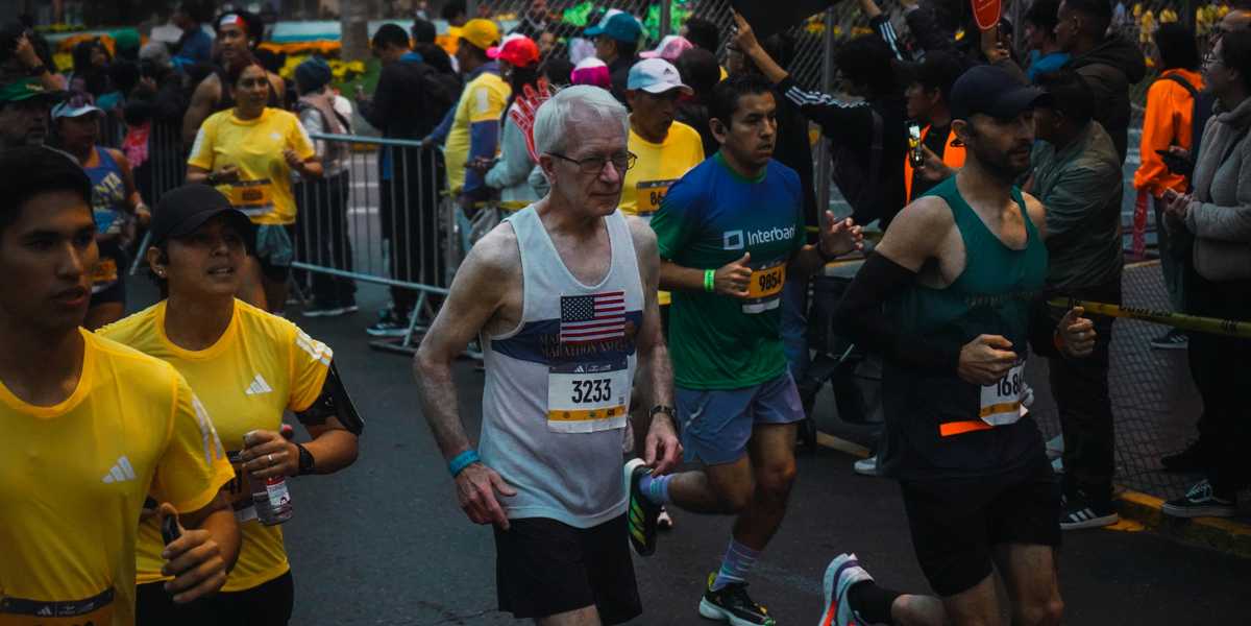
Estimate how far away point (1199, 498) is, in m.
6.727
